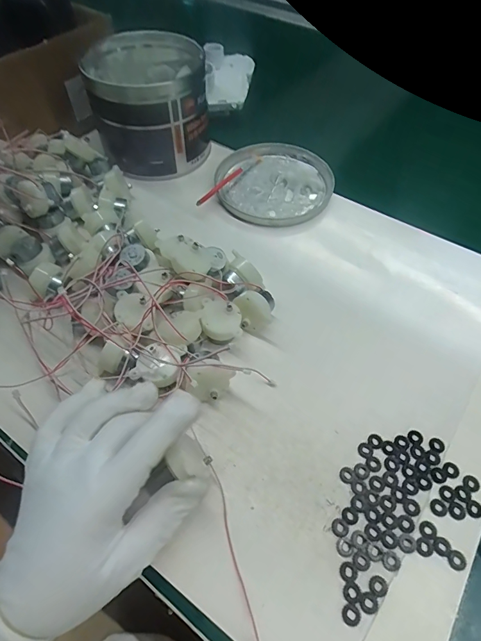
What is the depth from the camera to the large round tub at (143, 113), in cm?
44.0
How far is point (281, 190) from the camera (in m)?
0.435
